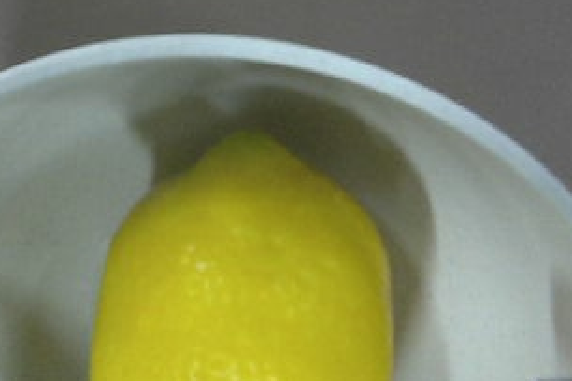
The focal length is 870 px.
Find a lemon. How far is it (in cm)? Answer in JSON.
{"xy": [242, 348], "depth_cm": 15.3}
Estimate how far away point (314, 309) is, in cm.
15.8
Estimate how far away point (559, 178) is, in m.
0.196
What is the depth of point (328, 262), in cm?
16.3
